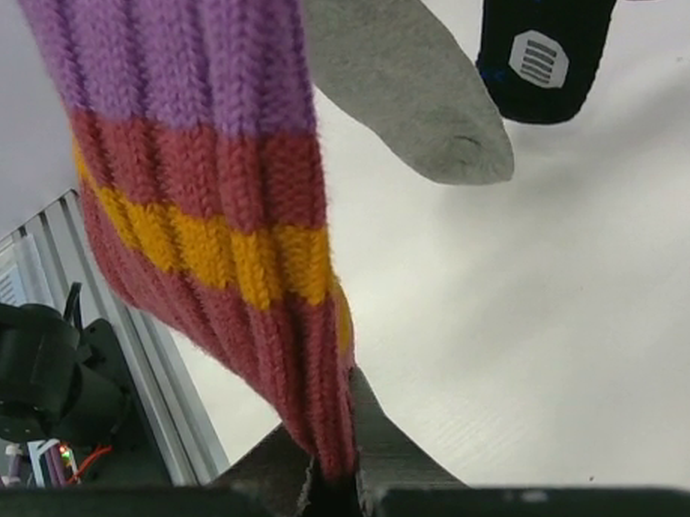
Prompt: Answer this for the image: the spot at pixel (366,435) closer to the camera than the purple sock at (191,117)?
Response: no

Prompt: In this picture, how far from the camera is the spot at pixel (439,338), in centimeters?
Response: 44.4cm

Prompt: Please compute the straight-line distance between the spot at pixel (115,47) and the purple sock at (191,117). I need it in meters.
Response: 0.009m

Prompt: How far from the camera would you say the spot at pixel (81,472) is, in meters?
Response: 0.476m

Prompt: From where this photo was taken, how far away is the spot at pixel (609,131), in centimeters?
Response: 48.7cm

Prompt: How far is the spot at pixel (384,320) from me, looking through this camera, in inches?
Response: 18.5in

